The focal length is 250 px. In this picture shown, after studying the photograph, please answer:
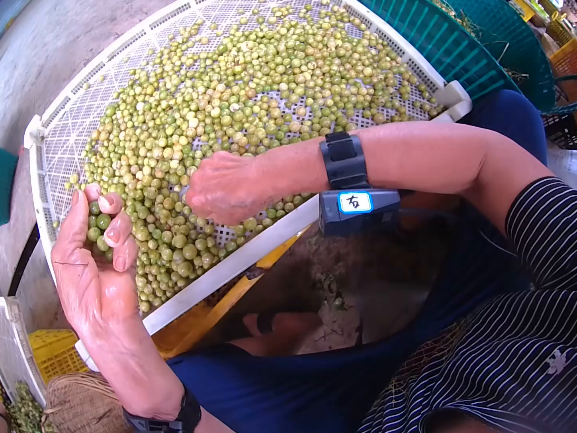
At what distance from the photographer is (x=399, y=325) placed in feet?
1.278

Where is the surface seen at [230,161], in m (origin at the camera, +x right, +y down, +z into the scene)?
(-0.064, -0.059, 0.256)

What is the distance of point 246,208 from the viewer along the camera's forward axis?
243mm

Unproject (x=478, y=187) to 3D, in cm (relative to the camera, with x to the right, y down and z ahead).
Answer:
(18.1, -3.0, 18.2)

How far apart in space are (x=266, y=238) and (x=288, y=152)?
0.111 meters

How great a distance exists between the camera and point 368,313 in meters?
0.550

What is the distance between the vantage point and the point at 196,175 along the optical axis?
9.92 inches

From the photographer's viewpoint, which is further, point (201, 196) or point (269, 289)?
point (269, 289)

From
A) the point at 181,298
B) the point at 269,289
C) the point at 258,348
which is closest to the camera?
the point at 181,298

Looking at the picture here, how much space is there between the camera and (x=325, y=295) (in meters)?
0.634

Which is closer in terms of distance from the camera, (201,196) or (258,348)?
(201,196)

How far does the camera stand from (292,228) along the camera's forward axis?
29.4cm

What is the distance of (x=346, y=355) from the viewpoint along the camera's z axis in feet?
1.071

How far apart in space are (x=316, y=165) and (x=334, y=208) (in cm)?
4.9

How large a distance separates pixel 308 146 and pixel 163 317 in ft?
0.922

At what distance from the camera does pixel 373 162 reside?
0.666 feet

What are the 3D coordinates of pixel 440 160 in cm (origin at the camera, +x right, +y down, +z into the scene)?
(13.6, -5.3, 18.7)

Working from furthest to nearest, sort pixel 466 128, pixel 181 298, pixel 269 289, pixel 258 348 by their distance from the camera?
pixel 269 289
pixel 258 348
pixel 181 298
pixel 466 128

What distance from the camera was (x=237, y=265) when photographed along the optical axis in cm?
29.2

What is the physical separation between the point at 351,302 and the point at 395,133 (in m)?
0.535

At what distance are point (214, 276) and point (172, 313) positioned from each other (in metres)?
0.081

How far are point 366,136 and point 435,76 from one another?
29.6 cm

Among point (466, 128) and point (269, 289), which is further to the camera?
point (269, 289)
